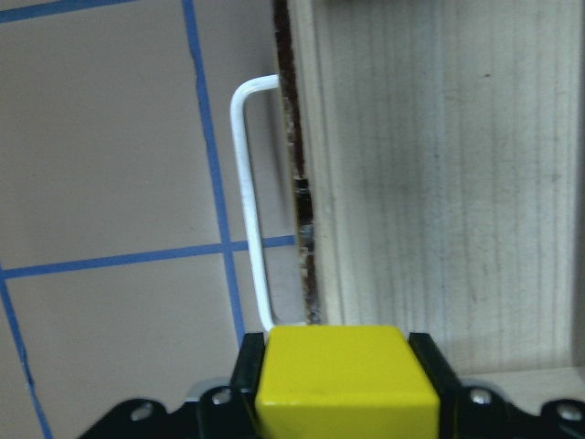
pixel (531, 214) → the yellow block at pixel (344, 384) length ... 22.7 centimetres.
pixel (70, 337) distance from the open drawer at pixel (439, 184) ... 39.6 centimetres.
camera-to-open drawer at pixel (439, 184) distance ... 28.6 centimetres.
